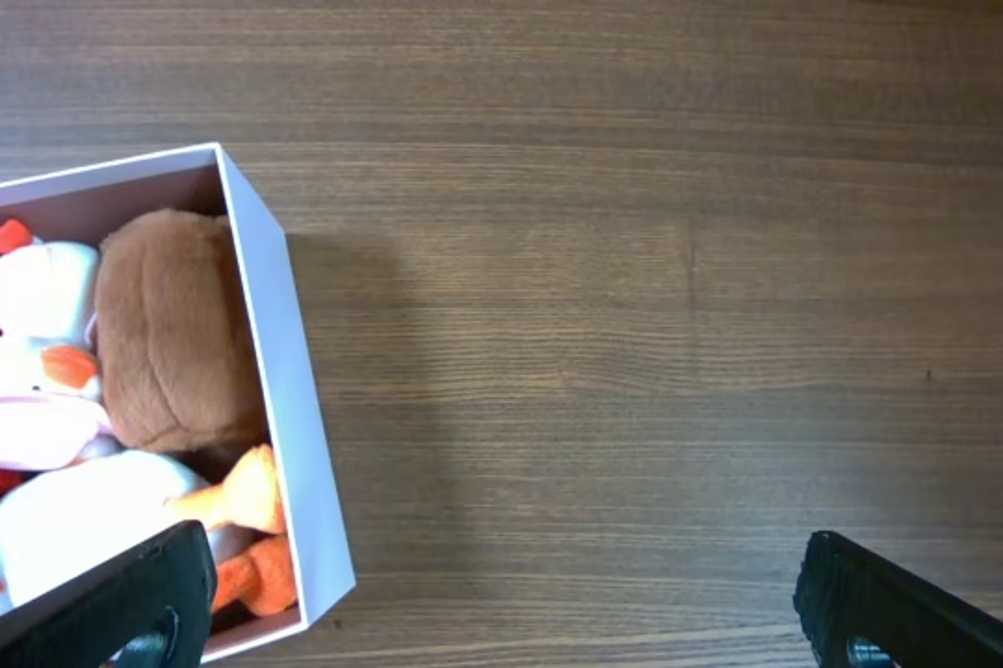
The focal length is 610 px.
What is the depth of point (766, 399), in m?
0.328
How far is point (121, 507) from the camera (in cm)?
23.3
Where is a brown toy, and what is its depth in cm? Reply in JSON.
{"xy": [181, 381], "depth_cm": 23.3}
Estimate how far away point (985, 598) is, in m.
0.311
